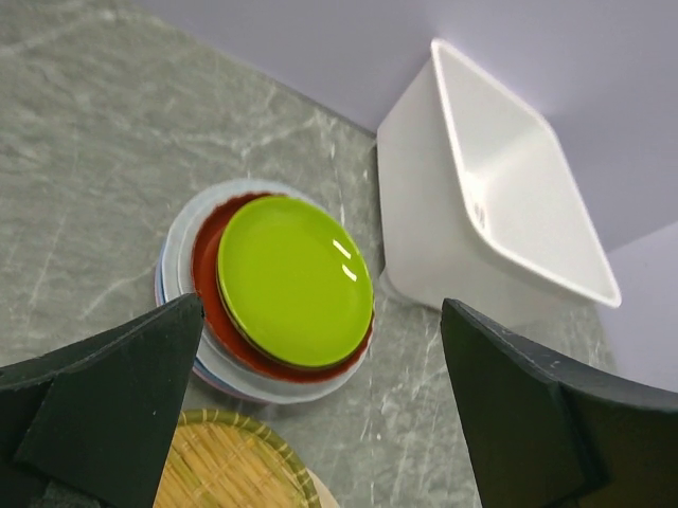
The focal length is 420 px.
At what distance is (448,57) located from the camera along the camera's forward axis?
56.3cm

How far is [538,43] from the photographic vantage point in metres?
0.560

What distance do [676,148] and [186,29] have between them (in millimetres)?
785

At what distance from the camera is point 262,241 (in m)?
0.347

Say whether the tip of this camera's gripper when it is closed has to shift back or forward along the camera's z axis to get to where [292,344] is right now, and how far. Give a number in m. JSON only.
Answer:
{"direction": "forward", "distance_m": 0.170}

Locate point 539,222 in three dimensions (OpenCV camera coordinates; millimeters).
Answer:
(306, -51, 624)

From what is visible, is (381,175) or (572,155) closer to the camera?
(381,175)

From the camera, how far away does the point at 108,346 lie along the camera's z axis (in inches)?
3.71

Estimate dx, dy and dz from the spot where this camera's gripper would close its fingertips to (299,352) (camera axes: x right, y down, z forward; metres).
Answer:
(-0.023, 0.056, 0.170)

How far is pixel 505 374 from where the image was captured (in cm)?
9.2

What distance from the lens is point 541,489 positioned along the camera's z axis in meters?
0.077

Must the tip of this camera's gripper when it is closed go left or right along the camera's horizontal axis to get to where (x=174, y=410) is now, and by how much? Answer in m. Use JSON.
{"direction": "left", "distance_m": 0.043}

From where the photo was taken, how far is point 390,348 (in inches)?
18.88

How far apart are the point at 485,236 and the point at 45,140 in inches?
15.85

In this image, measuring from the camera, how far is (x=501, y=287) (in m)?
0.457

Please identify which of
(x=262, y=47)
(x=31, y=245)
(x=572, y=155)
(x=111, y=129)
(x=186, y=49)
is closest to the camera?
(x=31, y=245)

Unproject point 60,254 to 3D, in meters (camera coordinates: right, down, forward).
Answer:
(-0.220, -0.002, 0.327)

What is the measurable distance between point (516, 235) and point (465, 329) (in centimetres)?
58.7

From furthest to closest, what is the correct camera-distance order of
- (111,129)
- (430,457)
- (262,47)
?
(262,47) > (430,457) > (111,129)

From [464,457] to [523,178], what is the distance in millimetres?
440

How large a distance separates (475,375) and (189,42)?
22.20 inches

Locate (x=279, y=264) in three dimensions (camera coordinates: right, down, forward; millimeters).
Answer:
(-49, 6, 350)

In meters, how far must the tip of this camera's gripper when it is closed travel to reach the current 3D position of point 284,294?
0.193

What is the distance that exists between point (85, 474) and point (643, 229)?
1031mm

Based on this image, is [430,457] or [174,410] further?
[430,457]

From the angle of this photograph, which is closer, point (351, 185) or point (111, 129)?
point (111, 129)

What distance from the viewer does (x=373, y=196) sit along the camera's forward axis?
1.960ft
